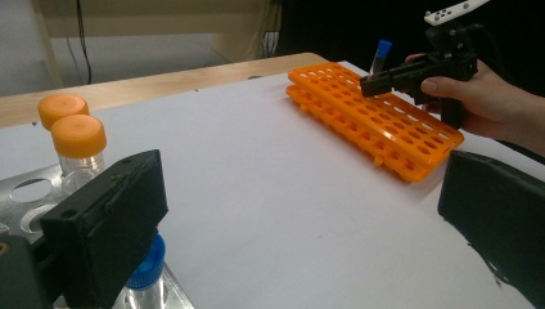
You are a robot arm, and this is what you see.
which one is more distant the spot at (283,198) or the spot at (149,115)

the spot at (149,115)

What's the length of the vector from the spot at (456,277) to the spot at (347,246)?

4.2 inches

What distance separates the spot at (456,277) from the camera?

10.3 inches

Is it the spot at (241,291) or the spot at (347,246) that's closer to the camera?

the spot at (241,291)

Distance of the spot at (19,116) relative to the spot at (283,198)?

13.0 inches

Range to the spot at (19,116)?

13.1 inches

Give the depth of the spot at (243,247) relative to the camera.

9.5 inches

